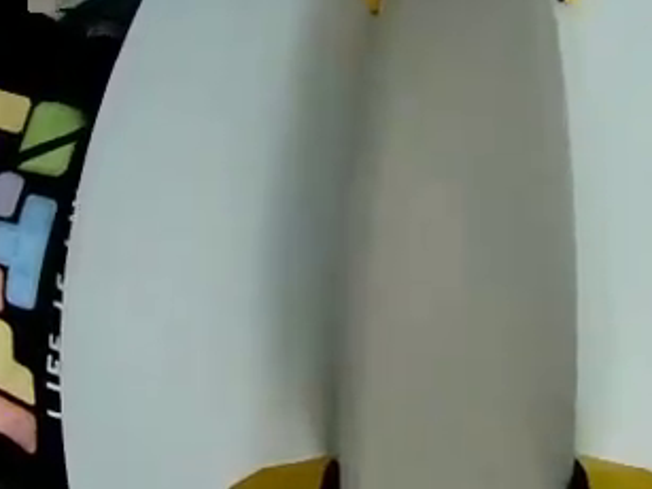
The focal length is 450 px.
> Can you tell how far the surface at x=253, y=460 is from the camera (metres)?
0.131 m
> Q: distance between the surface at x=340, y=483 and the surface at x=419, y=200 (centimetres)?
6.7 cm
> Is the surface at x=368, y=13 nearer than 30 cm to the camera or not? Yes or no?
yes
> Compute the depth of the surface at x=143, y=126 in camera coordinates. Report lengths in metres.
0.178 m
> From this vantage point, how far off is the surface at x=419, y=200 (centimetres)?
9.7 cm
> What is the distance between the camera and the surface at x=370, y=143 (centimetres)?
10.6 cm
